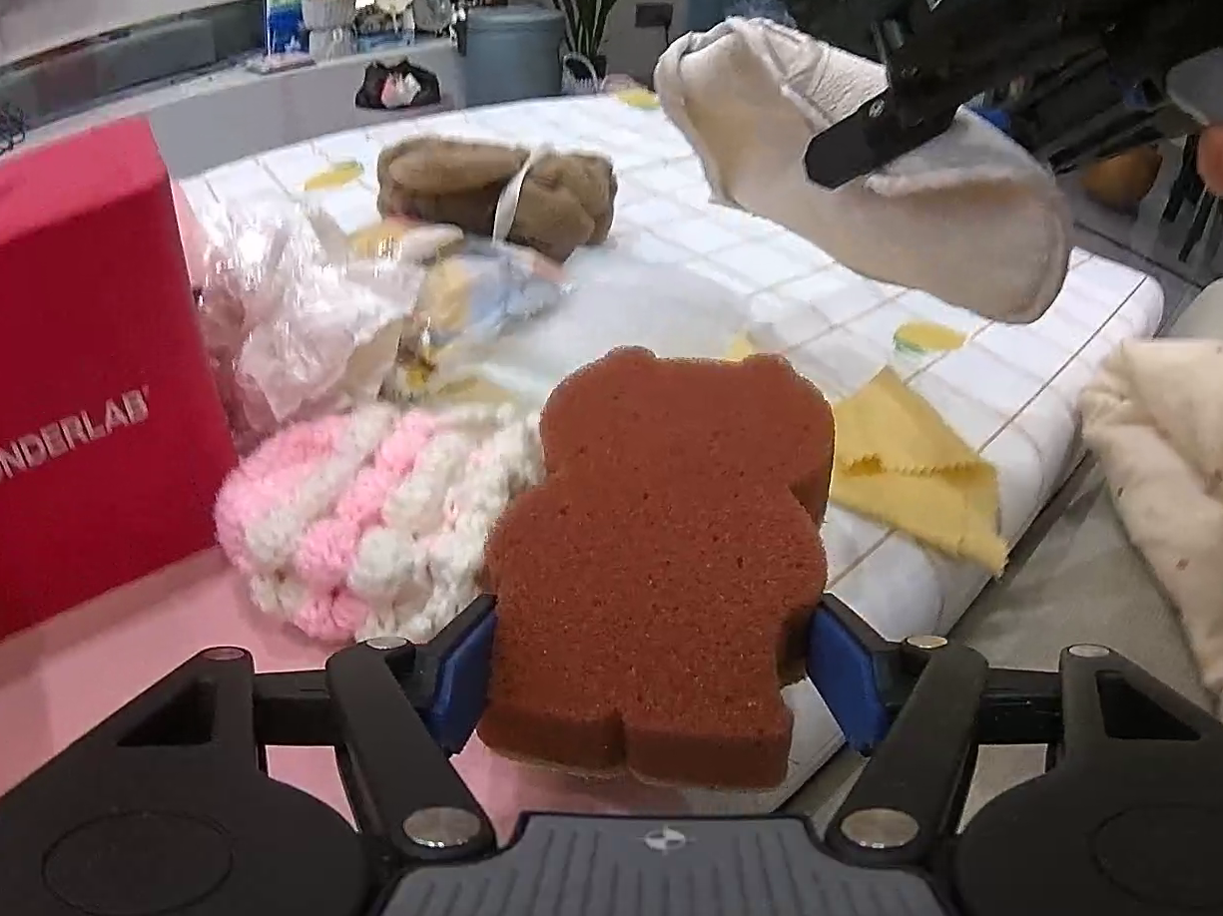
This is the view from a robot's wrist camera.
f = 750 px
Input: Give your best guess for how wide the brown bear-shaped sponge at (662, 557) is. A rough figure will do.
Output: approx. 6 centimeters
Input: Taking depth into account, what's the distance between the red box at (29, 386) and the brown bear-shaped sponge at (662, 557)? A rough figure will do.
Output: approx. 17 centimeters
